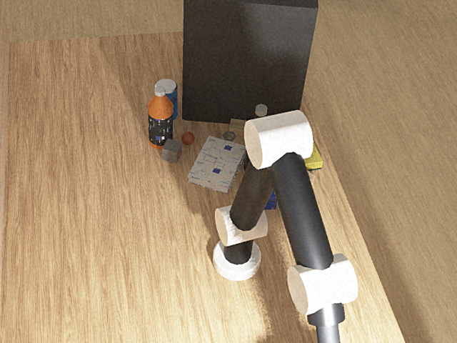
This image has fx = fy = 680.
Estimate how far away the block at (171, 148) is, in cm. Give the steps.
True size ≈ 5.9 cm
Edge pixels: (169, 160), (174, 140)
Apparent size = √((174 − 169)² + (160 − 140)²) = 21 px
Depth = focal length × true size ÷ apparent size = 680 × 5.9 ÷ 21 = 191.0 cm
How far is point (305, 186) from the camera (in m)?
1.240
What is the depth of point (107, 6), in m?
3.681
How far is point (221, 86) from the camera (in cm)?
197.1
